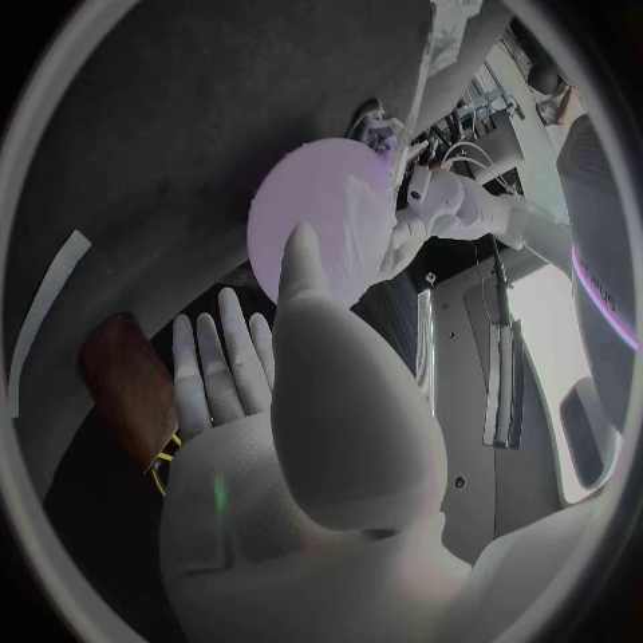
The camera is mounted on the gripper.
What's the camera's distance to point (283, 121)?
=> Its depth is about 11.8 cm.
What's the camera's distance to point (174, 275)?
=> Its depth is about 17.5 cm.
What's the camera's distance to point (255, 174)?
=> Its depth is about 15.5 cm.
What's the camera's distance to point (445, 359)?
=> Its depth is about 167.8 cm.
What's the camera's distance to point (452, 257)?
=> Its depth is about 231.6 cm.
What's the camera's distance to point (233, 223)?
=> Its depth is about 19.9 cm.
